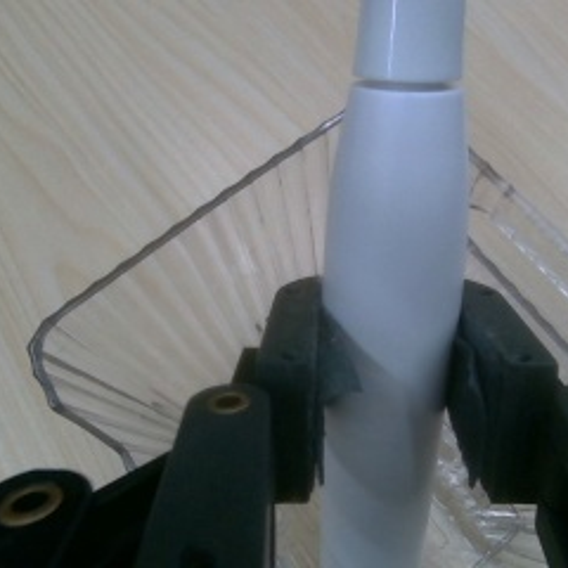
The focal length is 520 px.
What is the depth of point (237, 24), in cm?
27.2
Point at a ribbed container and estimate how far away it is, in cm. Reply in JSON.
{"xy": [143, 341], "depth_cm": 20.4}
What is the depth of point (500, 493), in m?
0.077
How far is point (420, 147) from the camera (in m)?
0.077
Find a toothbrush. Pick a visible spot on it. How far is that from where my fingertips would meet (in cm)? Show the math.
Where the fingertips would meet: at (375, 313), depth ≈ 11.2 cm
Toothbrush: at (396, 230), depth ≈ 8.0 cm
Ahead = object depth − fingertip depth = 8.0 − 11.2 = -3.2 cm
Right of the fingertips ≈ 0.1 cm
Down from the fingertips ≈ -1.5 cm
Total distance = √(ahead² + right² + down²) = √((-3.2)² + 0.1² + (-1.5)²) = 3.5 cm
